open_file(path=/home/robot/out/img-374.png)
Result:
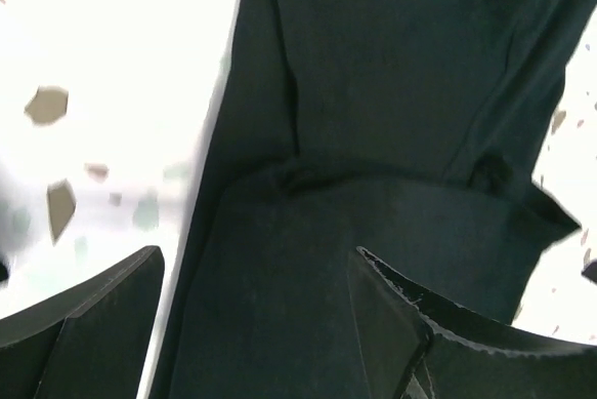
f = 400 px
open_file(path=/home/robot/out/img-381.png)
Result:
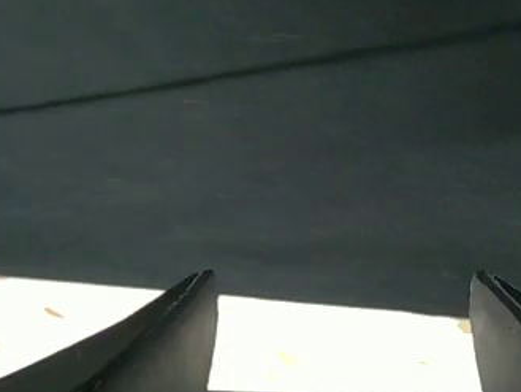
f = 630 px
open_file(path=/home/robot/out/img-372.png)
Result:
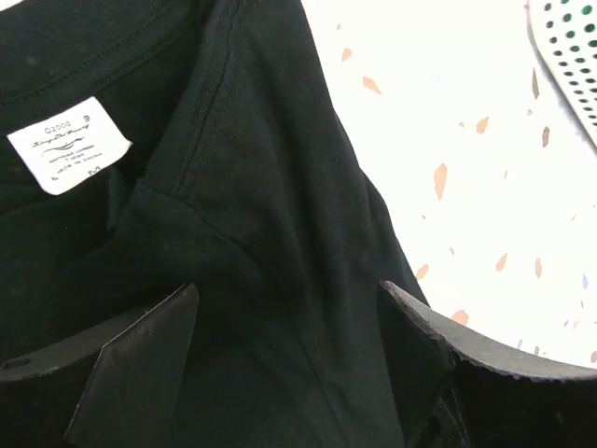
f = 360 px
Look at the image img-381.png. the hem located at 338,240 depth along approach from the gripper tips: 6.2cm.
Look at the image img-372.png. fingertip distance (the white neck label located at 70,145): 9.1cm.
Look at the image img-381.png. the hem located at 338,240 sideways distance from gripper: 0.3cm left.
